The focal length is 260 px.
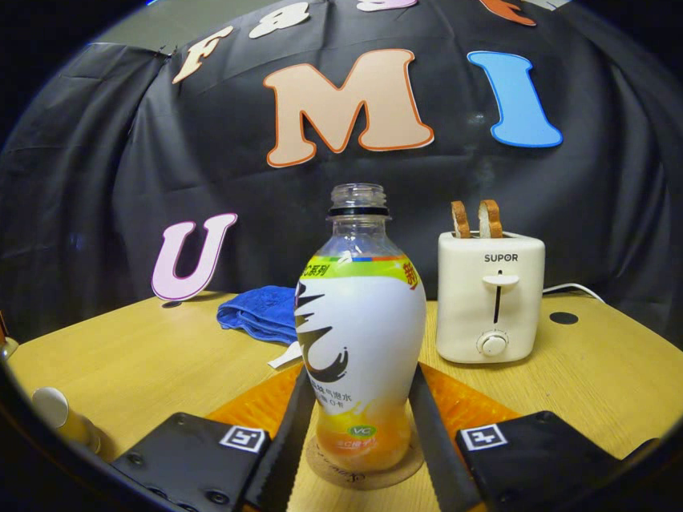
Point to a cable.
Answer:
(576,288)

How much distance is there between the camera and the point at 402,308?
8.6cm

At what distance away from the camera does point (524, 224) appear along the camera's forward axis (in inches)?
13.82

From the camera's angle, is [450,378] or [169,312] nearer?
[450,378]

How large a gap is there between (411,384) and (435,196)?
14.80 inches

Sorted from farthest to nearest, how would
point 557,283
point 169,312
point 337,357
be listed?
1. point 169,312
2. point 557,283
3. point 337,357

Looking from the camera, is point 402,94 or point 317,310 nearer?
point 317,310

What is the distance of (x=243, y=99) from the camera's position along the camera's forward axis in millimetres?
490

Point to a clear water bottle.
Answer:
[361,339]

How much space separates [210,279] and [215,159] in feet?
1.097

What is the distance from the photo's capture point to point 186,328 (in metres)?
0.385

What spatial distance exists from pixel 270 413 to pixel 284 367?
0.191m

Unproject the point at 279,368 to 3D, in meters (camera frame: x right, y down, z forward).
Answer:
(-0.073, 0.143, 0.256)

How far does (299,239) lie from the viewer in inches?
20.20

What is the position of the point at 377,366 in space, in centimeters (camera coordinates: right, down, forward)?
(1.3, 4.7, 8.6)

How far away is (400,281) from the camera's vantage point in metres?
0.088

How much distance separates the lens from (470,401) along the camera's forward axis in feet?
0.271

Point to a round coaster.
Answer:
(364, 479)

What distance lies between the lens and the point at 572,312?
274 mm

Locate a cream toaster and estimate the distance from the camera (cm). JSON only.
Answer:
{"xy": [489, 296], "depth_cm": 19.6}

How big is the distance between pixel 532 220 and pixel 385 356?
0.416 metres
